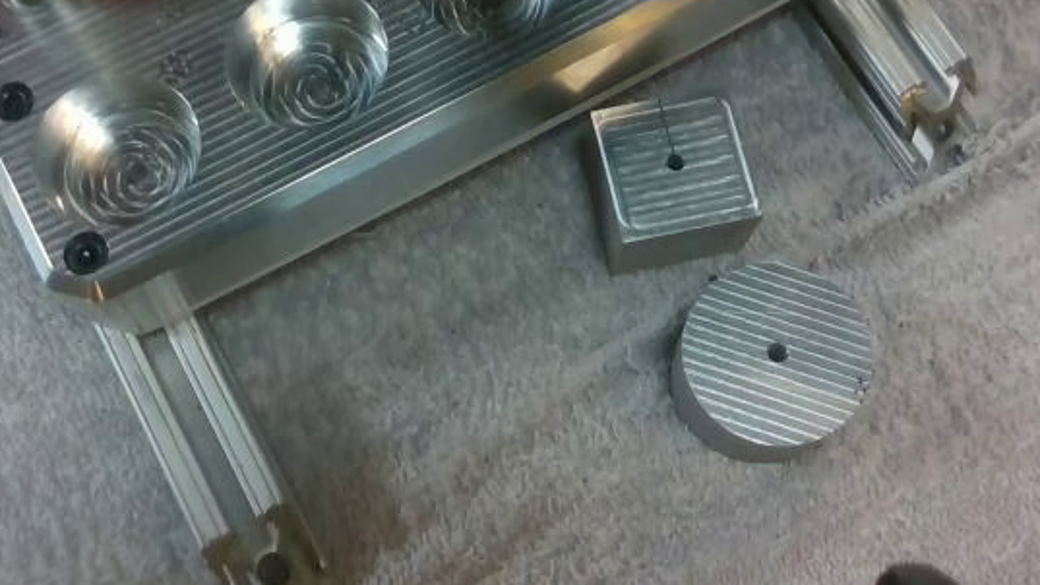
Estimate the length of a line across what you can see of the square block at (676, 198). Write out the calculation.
Physical size ≈ 4.5 cm
Endpoints: (655, 101), (690, 260)
Size in pixels = √((690 − 655)² + (260 − 101)²) = 163 px
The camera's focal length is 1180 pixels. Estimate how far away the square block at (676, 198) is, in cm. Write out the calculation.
Depth = focal length × physical size / size in pixels = 1180 × 4.5 / 163 = 32.6 cm
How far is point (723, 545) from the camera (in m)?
0.317
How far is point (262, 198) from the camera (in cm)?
28.8
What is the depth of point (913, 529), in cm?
31.8
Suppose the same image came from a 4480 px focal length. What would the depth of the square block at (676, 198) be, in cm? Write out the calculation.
Depth = focal length × physical size / size in pixels = 4480 × 4.5 / 163 = 123.7 cm
